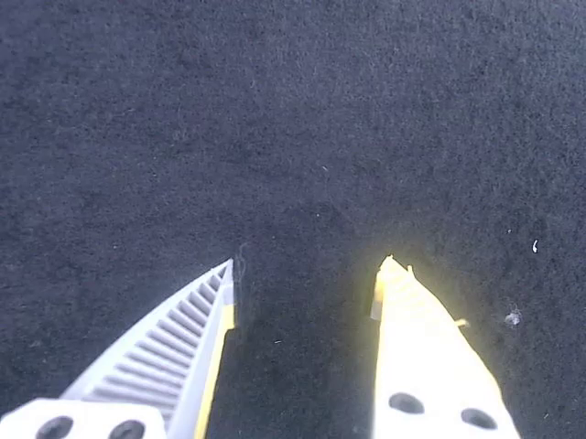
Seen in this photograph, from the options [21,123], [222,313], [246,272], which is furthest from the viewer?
[246,272]

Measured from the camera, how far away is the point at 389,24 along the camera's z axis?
0.16m

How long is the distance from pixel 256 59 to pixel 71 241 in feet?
0.29

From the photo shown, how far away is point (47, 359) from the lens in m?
0.14

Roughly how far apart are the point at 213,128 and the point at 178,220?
3.5 cm

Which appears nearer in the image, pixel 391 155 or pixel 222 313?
pixel 222 313

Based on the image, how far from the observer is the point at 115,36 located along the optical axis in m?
0.14

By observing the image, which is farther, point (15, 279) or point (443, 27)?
point (443, 27)

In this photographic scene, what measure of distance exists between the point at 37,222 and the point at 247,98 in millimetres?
82

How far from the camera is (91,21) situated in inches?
5.25

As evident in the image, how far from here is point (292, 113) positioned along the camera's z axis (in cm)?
15.6

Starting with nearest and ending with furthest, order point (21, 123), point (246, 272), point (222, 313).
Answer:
point (222, 313) → point (21, 123) → point (246, 272)

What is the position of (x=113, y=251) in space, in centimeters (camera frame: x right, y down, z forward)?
(-5.9, 1.3, 14.5)

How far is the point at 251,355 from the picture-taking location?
16.4 cm

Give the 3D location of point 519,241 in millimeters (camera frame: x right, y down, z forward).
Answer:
(111, 13, 196)

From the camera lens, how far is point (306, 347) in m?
0.17

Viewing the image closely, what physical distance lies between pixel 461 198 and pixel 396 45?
7.0cm

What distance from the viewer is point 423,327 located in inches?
3.93

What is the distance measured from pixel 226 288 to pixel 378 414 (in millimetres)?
55

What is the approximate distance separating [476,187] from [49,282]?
0.17m

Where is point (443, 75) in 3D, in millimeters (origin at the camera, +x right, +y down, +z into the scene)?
(66, -57, 173)

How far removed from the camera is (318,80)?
0.16 m

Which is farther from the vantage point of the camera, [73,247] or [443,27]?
[443,27]
